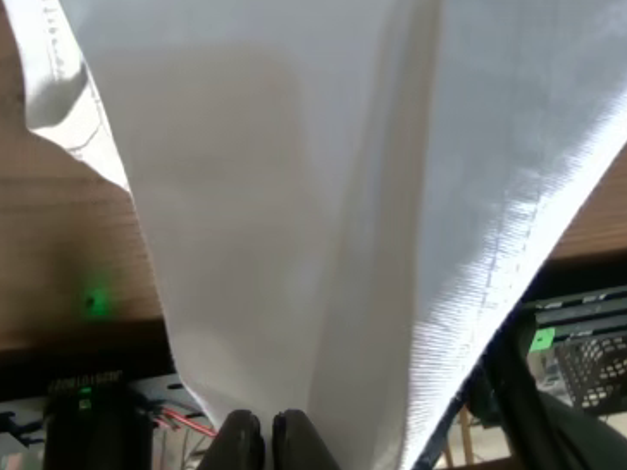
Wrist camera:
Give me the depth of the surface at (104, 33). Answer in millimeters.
It's about 181 millimeters away.
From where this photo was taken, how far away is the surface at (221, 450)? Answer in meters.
It's 0.074 meters away.
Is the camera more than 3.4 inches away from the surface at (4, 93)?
Yes.
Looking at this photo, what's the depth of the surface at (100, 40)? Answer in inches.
Estimated at 7.2 inches.
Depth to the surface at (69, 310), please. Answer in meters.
The surface at (69, 310) sits about 0.303 meters away.
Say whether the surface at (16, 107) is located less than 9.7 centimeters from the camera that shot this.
No.
